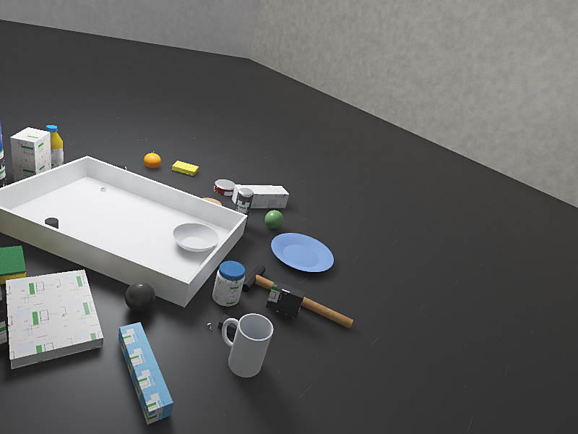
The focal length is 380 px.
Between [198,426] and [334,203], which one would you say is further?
[334,203]

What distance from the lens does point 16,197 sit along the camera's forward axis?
3.536 ft

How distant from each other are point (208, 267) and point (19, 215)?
480mm

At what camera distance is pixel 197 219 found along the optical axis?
4.211 feet

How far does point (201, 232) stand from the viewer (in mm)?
1195

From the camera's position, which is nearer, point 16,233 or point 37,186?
point 16,233

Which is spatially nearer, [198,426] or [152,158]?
[198,426]

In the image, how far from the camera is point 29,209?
1095 mm

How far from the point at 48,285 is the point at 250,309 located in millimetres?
466

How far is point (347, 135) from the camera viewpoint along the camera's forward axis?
2.819 m

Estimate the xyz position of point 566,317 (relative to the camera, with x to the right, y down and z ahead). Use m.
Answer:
(0.996, 0.362, 1.368)

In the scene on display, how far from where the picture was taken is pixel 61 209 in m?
1.134

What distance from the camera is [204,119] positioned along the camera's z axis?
2250 mm

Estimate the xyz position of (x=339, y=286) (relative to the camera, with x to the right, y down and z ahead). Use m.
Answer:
(0.154, 0.214, 1.171)

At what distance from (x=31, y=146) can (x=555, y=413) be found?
1.596 meters

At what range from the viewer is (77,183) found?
1282 mm

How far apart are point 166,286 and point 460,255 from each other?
120.5cm
